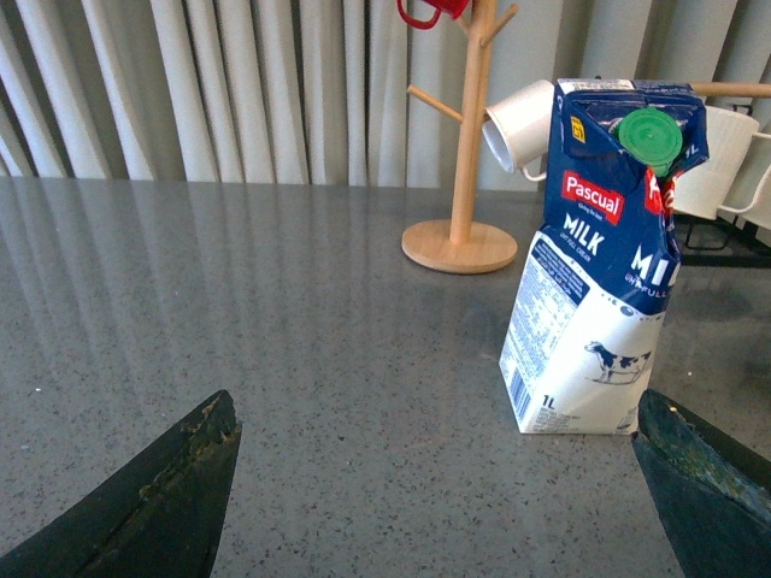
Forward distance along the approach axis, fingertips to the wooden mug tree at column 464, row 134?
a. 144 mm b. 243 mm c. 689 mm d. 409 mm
d
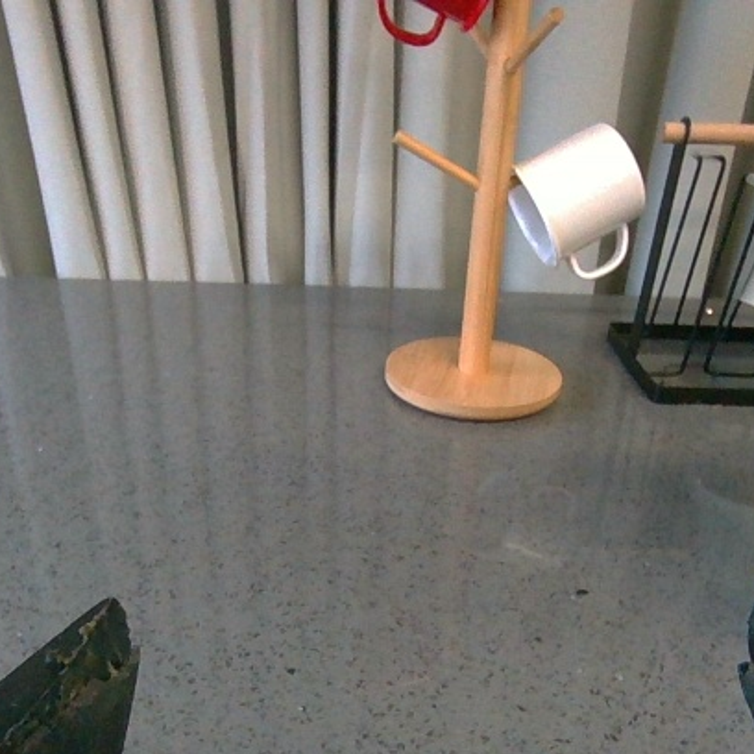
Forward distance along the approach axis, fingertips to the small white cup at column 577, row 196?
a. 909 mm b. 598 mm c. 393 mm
c
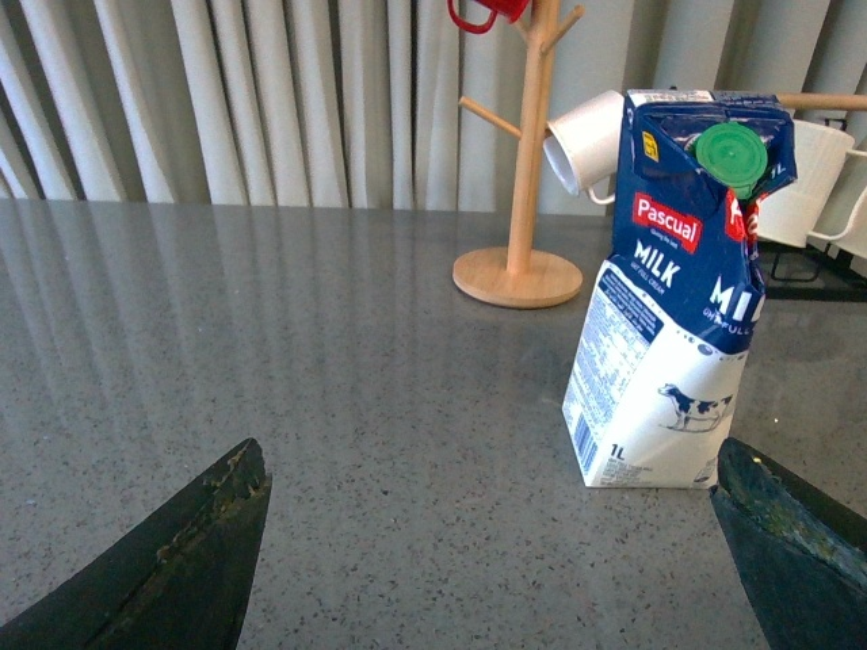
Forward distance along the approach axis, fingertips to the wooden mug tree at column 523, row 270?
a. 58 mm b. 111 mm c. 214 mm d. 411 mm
d
